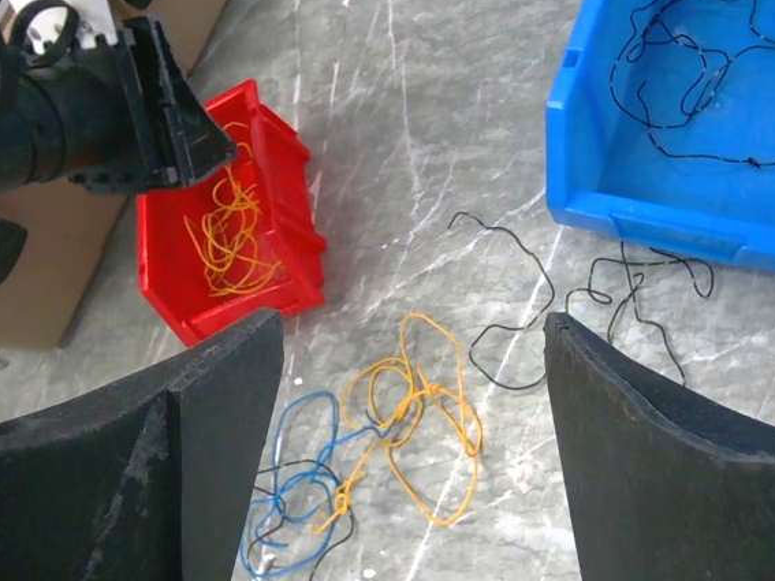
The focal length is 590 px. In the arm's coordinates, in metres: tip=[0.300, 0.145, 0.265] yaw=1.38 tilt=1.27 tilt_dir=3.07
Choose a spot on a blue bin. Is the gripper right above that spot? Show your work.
Blue bin: at (604, 178)
Spot straight below the gripper: (581, 420)
Gap right in the image ≈ 0.031 m
Gap up in the image ≈ 0.159 m
Image right, in the arm's axes = (cos(yaw), sin(yaw)) = (cos(1.38), sin(1.38)) = (0.190, 0.982)
Image up, in the arm's axes = (-sin(yaw), cos(yaw)) = (-0.982, 0.190)
Move = gap right × image right + gap up × image up = 0.031 × (0.190, 0.982) + 0.159 × (-0.982, 0.190) = (-0.150, 0.061) m
Target = tip + move = (0.300, 0.145) + (-0.150, 0.061) = (0.150, 0.206) m
Length of the move = √((-0.150)² + 0.061²) = 0.162 m
Lined up (within 0.02 m)? 0.162 ≥ 0.02, so no
